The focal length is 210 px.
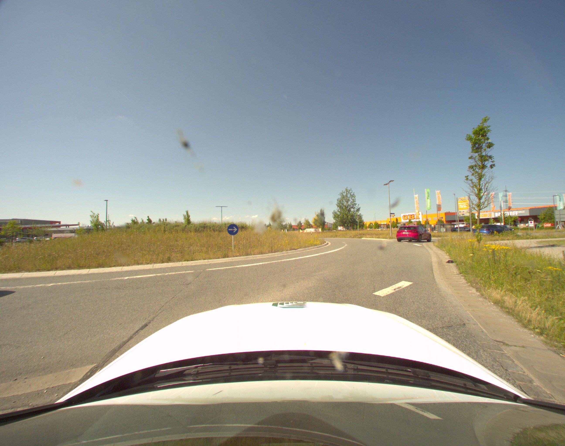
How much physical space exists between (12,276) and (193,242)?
22.0 ft

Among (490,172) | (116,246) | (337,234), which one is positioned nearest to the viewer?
(490,172)

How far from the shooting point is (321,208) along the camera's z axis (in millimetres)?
57729

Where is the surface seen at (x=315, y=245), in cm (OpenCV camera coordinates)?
(202, 160, 1450)

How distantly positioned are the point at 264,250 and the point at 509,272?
9.00m

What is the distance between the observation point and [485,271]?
17.8ft

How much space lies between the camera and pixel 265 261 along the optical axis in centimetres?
884

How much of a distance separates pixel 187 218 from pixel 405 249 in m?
16.8

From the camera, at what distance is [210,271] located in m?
7.17

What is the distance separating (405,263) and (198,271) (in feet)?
23.7

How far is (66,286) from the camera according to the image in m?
5.85

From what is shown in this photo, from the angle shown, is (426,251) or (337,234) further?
(337,234)

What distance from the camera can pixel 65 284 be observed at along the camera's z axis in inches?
237

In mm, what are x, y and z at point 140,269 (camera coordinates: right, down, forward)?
(-5299, 1722, 7669)

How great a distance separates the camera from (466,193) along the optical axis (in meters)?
10.5

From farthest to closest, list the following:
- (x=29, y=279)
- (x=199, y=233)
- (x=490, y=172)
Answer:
(x=199, y=233)
(x=490, y=172)
(x=29, y=279)

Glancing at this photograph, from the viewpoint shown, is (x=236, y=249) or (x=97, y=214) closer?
(x=236, y=249)

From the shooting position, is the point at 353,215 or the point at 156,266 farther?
the point at 353,215

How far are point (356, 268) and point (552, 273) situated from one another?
14.8 feet

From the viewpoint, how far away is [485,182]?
1022cm

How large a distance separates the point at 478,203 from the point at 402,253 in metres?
4.35

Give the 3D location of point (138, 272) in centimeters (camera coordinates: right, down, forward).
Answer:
(-505, 171, 721)

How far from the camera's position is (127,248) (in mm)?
11220
